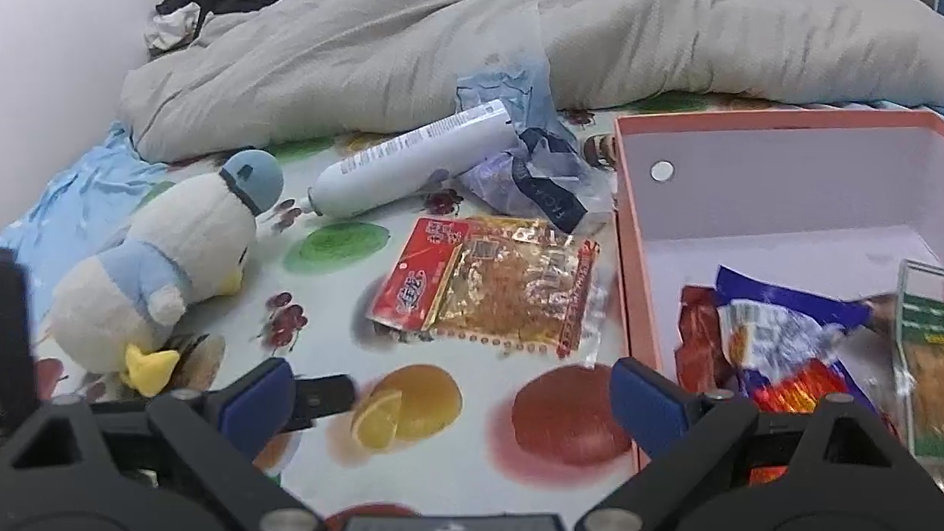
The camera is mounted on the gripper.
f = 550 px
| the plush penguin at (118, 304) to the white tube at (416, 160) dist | 12.2in. |
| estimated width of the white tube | 2.3in. |
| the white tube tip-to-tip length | 8.7in. |
